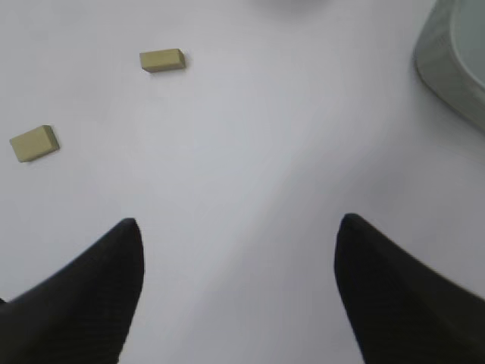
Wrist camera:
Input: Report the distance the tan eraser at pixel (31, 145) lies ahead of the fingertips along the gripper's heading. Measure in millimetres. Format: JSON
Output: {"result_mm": 195}
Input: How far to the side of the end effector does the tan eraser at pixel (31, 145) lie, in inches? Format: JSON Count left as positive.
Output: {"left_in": 6.7}
